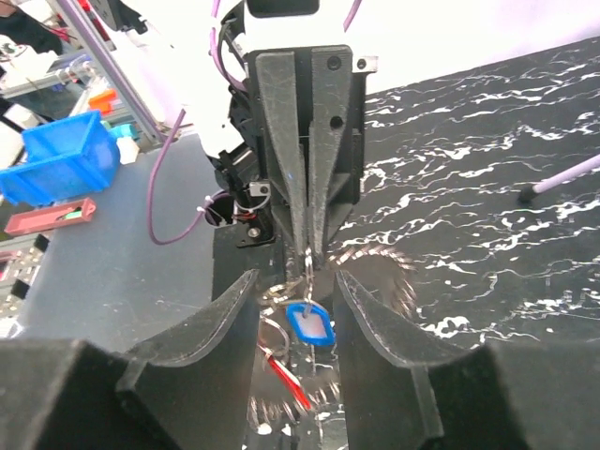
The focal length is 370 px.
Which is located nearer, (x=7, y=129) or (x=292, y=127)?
(x=292, y=127)

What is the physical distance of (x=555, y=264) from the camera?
1.569 feet

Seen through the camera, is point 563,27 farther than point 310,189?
Yes

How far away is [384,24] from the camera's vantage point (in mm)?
730

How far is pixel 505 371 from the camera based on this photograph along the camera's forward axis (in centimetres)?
3.2

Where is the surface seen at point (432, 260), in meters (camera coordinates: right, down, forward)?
(0.189, 0.045, 0.525)

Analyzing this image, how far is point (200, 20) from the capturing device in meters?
0.357

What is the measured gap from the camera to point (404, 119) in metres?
0.718

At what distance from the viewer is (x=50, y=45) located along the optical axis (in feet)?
4.102

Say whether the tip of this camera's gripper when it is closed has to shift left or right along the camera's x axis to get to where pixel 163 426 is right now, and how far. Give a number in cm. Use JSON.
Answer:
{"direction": "left", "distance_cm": 1.8}

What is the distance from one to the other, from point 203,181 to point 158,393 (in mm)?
737

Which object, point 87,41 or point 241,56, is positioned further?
point 87,41

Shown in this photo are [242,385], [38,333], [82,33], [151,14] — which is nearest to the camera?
[242,385]

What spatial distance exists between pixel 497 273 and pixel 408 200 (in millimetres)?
176

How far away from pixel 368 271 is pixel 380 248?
0.043 m

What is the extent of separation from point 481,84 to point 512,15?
16.0cm

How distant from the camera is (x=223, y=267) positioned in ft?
1.996

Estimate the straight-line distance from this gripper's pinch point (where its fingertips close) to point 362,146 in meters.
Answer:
0.125

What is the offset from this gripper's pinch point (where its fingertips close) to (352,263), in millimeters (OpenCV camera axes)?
(79, 33, 402)

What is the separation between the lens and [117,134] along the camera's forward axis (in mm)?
877

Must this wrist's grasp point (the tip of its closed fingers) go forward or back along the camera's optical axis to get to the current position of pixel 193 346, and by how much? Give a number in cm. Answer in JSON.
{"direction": "back", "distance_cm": 7.6}

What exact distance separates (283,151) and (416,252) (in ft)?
1.281

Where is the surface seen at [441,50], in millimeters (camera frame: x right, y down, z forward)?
(299, -380, 775)

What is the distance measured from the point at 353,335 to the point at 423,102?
0.738 metres

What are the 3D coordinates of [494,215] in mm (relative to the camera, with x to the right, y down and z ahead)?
(289, -20, 544)

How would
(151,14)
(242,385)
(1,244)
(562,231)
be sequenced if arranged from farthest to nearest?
(1,244) → (562,231) → (151,14) → (242,385)

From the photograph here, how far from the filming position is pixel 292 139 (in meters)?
0.202
